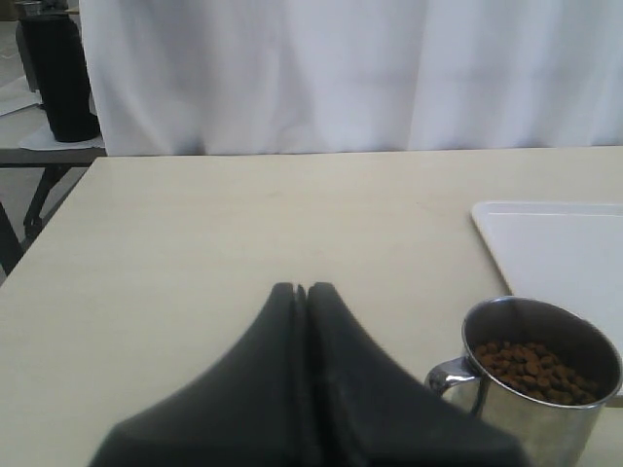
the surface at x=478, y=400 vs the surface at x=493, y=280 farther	the surface at x=493, y=280
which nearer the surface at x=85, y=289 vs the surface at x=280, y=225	the surface at x=85, y=289
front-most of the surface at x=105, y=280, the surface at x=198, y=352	the surface at x=198, y=352
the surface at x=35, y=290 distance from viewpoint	419mm
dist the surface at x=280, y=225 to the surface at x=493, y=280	215mm
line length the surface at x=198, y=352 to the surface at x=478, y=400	200mm
